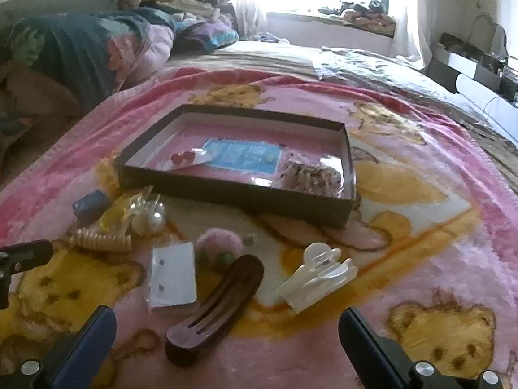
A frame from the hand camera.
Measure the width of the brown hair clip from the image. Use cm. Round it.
3 cm.
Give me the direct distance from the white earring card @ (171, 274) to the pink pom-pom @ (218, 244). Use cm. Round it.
5 cm.
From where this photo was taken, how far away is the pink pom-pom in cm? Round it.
24 cm.
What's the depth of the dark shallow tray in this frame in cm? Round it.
30 cm.
